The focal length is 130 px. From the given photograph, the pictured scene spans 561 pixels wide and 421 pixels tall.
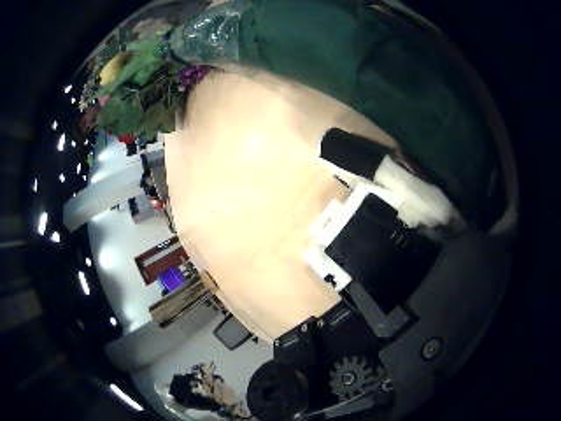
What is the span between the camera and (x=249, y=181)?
0.11 metres

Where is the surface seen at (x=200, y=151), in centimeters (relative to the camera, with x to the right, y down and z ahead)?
(-9.7, -7.1, 14.8)

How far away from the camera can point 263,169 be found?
9.8cm

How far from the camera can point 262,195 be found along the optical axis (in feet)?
0.36

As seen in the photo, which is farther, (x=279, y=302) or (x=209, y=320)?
(x=209, y=320)

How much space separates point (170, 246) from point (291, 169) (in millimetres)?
4803

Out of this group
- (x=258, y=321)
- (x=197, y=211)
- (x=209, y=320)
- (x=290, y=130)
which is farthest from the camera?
(x=209, y=320)

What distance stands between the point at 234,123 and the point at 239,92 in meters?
0.03

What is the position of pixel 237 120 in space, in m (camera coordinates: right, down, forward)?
(-0.032, -0.072, 0.095)

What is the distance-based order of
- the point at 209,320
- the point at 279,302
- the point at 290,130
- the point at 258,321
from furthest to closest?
the point at 209,320
the point at 258,321
the point at 279,302
the point at 290,130

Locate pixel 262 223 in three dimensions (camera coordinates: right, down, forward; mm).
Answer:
(-14, 15, 124)

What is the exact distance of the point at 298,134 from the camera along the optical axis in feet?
0.24

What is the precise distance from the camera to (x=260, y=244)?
0.14 m

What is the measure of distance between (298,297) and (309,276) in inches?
1.94

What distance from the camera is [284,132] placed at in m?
0.08

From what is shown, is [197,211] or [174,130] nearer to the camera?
[174,130]

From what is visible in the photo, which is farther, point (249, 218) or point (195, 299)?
point (195, 299)

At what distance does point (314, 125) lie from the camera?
0.07 metres

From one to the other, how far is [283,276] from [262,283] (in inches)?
2.40

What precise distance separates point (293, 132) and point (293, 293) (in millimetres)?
162

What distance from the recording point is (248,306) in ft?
0.97

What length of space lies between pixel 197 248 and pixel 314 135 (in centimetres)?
45.5

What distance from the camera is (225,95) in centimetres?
9.1
